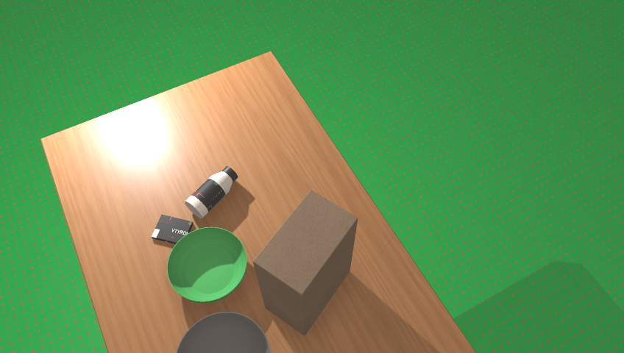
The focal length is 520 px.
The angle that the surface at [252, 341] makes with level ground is 36°.
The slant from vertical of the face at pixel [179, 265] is 49°.
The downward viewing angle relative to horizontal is 58°.
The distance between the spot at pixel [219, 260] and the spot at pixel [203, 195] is 0.118m.
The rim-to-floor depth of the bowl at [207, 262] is 0.034m.
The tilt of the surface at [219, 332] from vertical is 55°.
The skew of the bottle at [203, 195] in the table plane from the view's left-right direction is 52°.
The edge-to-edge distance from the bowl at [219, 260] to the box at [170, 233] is 0.014m.
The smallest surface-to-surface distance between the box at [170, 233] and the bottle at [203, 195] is 0.014m.
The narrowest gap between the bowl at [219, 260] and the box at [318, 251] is 0.050m.
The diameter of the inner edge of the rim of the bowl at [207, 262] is 0.128m.
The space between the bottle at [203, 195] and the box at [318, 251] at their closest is 0.181m.
